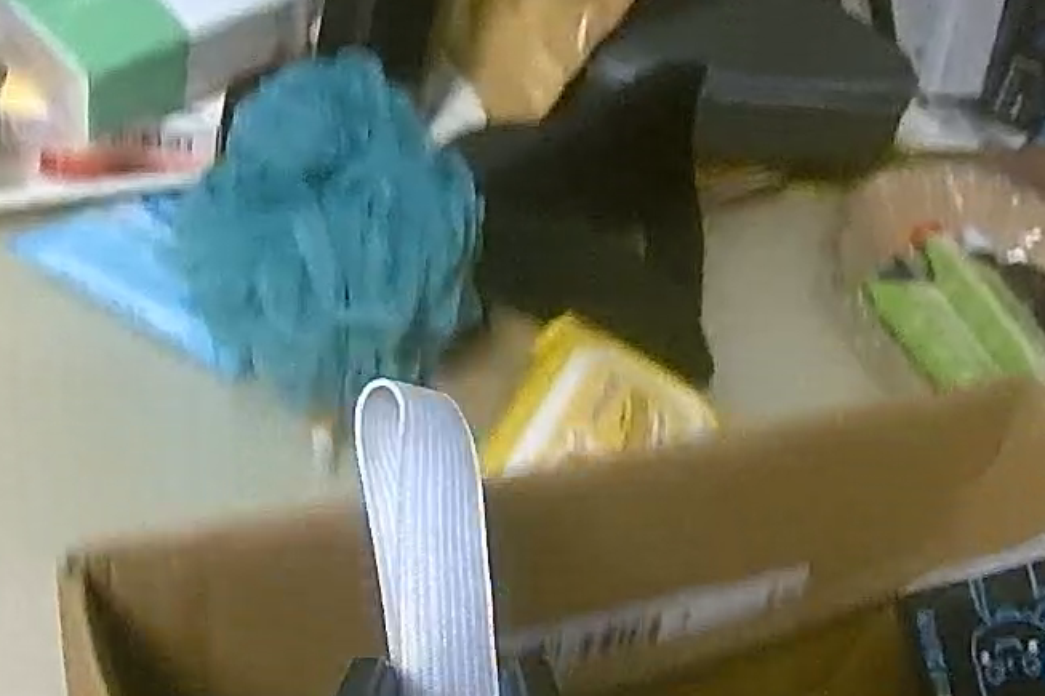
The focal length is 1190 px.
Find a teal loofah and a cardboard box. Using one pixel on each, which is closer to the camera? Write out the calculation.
Teal loofah: at (324, 242), depth ~ 41.7 cm
Cardboard box: at (716, 589), depth ~ 29.7 cm
Compare the depths: 29.7 < 41.7
Answer: cardboard box
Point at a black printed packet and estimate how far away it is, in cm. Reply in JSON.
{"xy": [1044, 618], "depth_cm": 22.5}
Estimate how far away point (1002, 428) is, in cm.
31.4
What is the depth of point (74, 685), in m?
0.197
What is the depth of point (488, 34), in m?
0.630
